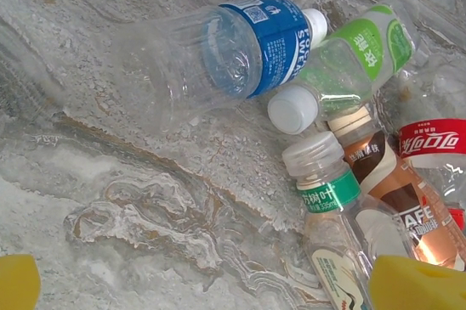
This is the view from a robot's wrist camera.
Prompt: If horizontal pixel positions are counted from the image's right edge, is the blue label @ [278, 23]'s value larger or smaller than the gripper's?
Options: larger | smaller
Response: smaller

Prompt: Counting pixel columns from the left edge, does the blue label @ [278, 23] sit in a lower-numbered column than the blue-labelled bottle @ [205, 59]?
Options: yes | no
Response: no

